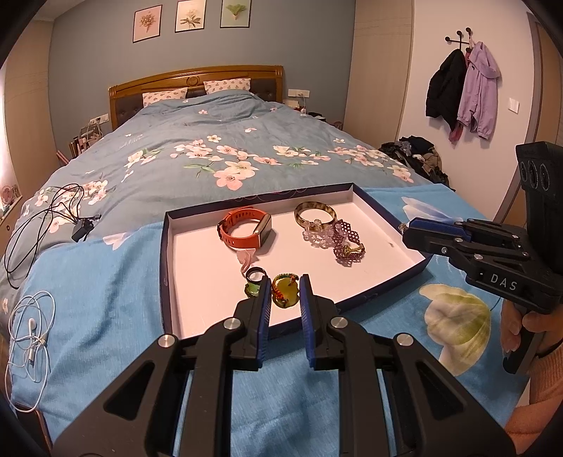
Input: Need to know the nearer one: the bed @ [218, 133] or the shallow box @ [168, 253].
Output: shallow box
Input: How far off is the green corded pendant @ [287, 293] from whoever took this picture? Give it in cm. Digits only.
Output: 12
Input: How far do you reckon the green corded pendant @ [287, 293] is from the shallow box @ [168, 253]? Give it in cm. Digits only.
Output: 17
